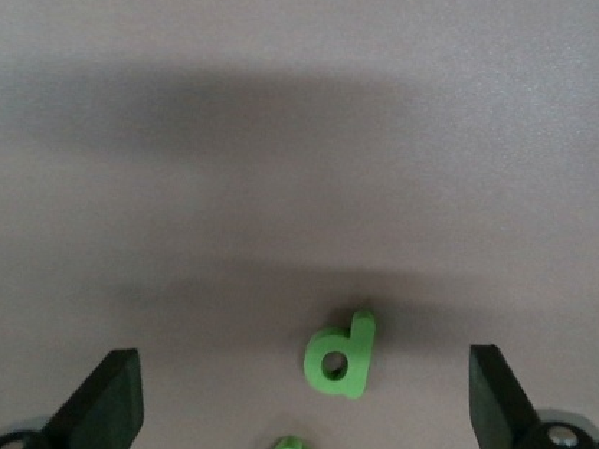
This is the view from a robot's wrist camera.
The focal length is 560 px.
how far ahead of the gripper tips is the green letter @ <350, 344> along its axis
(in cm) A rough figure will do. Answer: Roughly 5 centimeters
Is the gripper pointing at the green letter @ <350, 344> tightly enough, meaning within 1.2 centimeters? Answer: No
